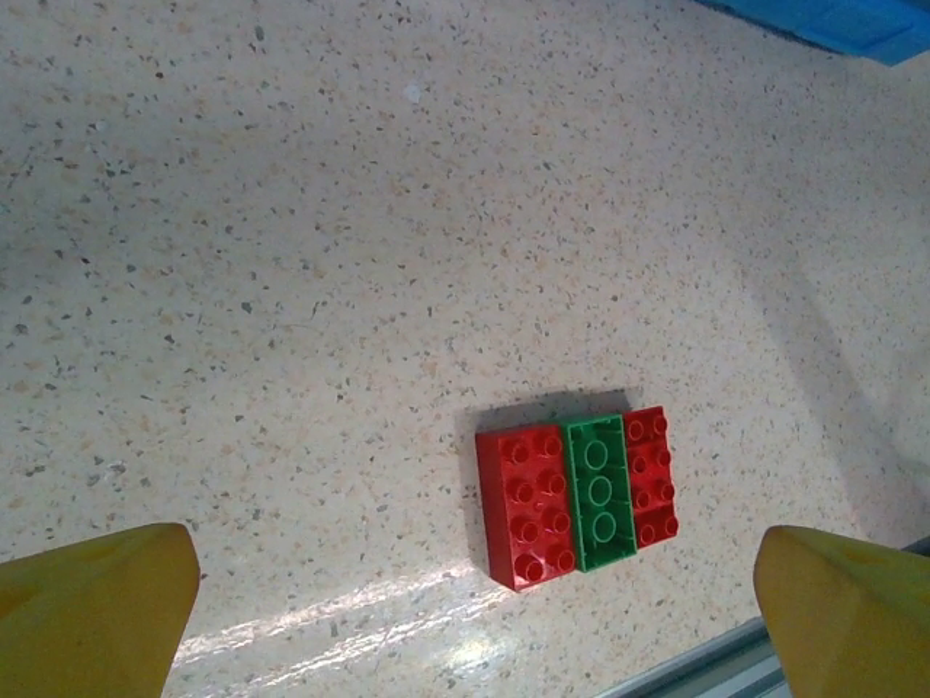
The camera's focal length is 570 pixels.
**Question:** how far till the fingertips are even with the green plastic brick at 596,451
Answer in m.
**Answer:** 0.138 meters forward.

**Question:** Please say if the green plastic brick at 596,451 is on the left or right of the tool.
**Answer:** I'd say right.

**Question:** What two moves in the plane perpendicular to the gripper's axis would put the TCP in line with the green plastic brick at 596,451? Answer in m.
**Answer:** To center the green plastic brick at 596,451 on the tool axis, the gripper moves 0.055 meters to the right and 0.083 meters down.

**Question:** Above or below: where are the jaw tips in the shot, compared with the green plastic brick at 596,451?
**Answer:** In the shot, the jaw tips are below the green plastic brick at 596,451.

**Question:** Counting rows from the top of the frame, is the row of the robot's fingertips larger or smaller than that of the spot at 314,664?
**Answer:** The row number is smaller for the robot's fingertips.

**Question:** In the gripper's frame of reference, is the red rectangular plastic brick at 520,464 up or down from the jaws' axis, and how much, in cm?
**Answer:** In the end effector's frame, the vertical correction needed to align with the red rectangular plastic brick at 520,464 is 7.3 centimeters down.

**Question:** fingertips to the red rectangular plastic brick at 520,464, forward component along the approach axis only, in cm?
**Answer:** Approximately 11.5 centimeters.

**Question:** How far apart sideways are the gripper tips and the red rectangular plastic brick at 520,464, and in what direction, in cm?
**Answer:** For the red rectangular plastic brick at 520,464: 1.9 centimeters to the right.

